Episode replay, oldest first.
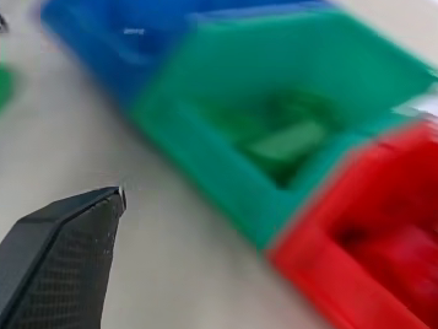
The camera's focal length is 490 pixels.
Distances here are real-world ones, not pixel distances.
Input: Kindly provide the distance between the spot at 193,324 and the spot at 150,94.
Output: Looks like 127 mm.
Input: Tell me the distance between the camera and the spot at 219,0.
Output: The spot at 219,0 sits about 414 mm away.
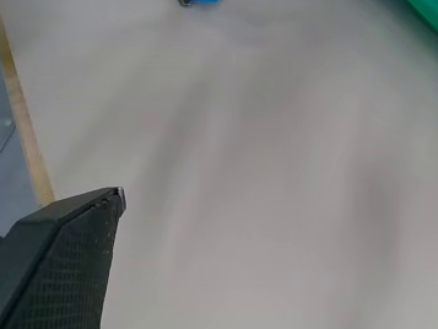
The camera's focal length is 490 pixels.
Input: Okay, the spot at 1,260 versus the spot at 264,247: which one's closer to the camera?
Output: It's the spot at 1,260.
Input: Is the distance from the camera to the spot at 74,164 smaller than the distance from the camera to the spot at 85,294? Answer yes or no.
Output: No.
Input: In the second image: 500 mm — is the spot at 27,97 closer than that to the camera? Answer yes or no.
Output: Yes.
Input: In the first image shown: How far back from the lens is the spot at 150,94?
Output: Roughly 275 mm from the viewpoint.
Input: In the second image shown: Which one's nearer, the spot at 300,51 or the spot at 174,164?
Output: That's the spot at 174,164.
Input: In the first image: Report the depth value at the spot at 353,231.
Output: Roughly 234 mm from the viewpoint.
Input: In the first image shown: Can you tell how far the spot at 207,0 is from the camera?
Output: Looks like 407 mm.
